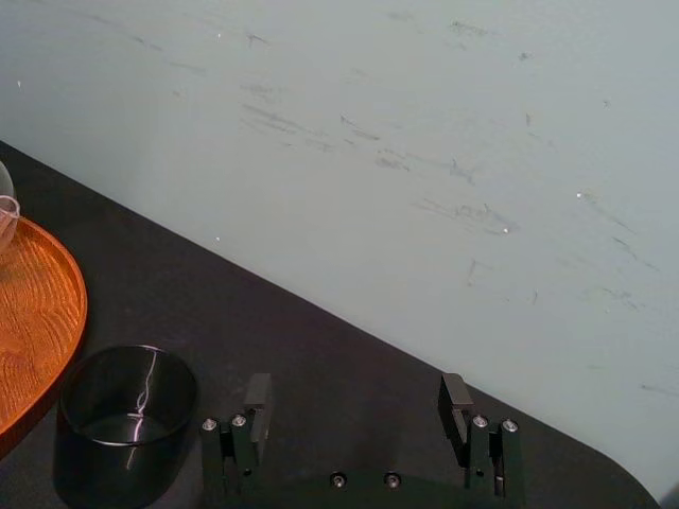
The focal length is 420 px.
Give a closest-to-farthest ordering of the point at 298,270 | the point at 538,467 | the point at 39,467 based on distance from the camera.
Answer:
the point at 39,467, the point at 538,467, the point at 298,270

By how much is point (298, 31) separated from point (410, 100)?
0.113 m

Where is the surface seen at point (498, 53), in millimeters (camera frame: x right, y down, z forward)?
(118, -157, 313)

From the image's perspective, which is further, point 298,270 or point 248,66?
point 298,270

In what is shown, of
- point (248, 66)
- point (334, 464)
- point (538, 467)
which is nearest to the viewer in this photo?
point (334, 464)

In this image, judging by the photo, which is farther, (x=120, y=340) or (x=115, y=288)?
(x=115, y=288)

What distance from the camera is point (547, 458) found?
0.354 meters

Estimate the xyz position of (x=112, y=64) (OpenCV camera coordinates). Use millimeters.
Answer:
(-233, -200, 421)

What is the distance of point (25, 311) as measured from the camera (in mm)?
299

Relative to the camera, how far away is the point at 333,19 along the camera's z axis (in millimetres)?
341

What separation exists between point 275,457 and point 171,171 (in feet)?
1.028

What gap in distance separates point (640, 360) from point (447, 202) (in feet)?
0.703

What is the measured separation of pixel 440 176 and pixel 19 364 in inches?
13.12

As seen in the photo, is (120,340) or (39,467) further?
(120,340)

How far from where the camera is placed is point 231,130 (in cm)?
40.4

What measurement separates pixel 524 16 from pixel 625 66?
79 millimetres

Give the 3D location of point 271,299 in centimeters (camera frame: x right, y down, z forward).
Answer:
(-7.0, 3.8, 41.6)

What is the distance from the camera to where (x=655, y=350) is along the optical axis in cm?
34.9

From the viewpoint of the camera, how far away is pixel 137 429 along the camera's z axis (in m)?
0.253

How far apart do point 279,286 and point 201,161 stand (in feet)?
0.498

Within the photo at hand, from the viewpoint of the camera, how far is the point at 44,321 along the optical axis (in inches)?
11.66

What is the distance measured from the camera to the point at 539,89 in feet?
1.025

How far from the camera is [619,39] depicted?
0.287 m
